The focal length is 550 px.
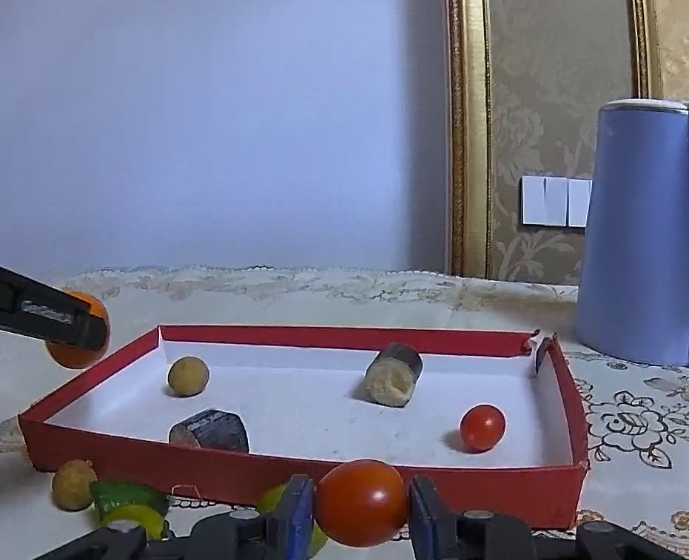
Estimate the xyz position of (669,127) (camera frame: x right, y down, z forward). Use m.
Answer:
(0.274, -0.140, 0.405)

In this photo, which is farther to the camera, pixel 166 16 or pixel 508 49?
pixel 166 16

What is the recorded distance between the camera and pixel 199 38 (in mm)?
1091

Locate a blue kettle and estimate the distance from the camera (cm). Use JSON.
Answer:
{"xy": [659, 234], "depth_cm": 42.0}

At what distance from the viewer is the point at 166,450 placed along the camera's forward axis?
259 mm

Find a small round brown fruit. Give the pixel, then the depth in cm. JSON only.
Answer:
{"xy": [187, 376], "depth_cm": 38.8}

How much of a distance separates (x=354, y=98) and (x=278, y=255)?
1.193ft

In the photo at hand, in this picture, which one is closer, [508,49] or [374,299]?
[374,299]

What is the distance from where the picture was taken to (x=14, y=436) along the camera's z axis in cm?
33.4

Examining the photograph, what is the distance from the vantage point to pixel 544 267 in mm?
1012

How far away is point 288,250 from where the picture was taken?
1.158 meters

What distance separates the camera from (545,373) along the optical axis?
37.7 centimetres

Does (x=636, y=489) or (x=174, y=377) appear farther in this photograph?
(x=174, y=377)

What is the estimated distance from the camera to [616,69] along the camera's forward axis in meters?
0.921

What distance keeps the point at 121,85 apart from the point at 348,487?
4.015 ft

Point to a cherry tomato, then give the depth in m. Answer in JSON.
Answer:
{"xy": [363, 504], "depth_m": 0.125}

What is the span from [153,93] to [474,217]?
28.78 inches

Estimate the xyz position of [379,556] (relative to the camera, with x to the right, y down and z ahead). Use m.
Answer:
(0.015, 0.122, 0.223)

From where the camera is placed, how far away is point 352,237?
3.736ft

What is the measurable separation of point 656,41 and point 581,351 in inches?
30.67
